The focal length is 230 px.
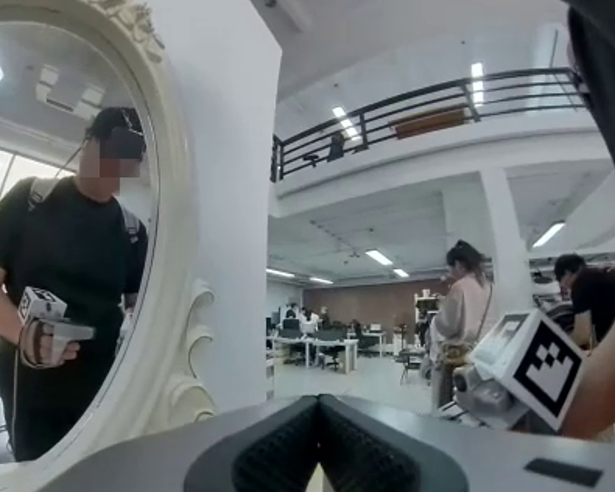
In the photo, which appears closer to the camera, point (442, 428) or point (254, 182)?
point (442, 428)

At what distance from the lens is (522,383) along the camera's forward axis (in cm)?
9.8

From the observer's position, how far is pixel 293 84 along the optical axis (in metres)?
3.507

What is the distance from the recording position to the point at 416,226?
3.727 m

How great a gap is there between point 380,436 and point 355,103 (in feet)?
13.040

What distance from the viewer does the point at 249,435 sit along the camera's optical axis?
6.3 centimetres

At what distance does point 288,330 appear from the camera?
5.433 metres

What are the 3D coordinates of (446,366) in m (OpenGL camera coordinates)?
(0.894, -0.750, -1.227)

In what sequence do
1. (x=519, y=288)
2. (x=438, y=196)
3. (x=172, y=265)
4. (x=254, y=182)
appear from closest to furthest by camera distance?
(x=172, y=265), (x=254, y=182), (x=519, y=288), (x=438, y=196)

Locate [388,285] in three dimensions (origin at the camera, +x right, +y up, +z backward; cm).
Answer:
(182.9, -86.6, -504.8)

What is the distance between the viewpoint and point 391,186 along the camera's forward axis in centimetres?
240.0

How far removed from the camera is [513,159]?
5.674 ft

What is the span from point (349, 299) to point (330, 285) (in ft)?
1.845

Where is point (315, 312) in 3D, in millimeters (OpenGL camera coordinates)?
(186, -1629, -5611)

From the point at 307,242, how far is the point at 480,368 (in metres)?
4.362

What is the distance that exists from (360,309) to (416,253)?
1826 mm

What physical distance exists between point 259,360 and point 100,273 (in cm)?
32.3

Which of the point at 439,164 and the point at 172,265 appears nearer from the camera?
the point at 172,265

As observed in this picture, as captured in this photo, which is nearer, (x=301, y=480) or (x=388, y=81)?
(x=301, y=480)

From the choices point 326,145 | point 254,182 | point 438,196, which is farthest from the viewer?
point 326,145

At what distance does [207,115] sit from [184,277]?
0.312 meters

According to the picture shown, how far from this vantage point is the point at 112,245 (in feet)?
0.811

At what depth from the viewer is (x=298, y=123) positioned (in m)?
3.855
